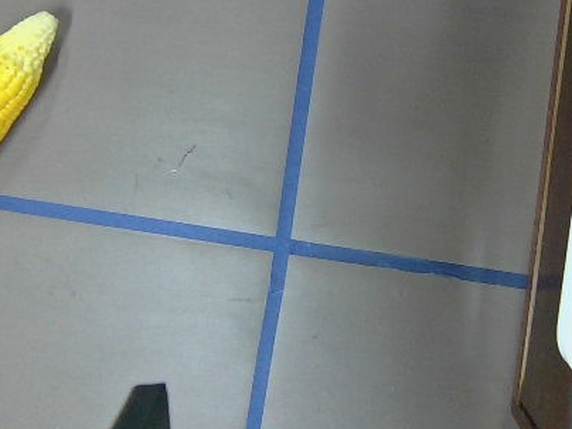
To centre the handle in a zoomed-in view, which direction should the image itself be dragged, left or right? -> Left
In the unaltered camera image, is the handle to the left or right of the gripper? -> Right
